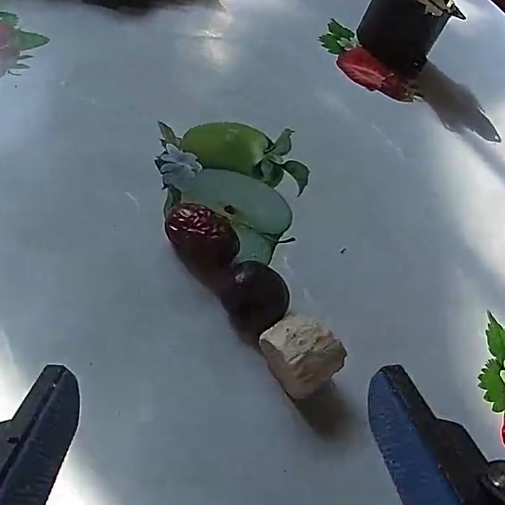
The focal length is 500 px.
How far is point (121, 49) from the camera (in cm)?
27.7
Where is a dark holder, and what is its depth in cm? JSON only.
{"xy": [397, 29], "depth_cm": 32.2}
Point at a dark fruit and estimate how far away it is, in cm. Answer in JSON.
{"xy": [256, 299], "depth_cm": 18.6}
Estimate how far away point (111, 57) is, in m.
0.270
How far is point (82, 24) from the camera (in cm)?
28.3
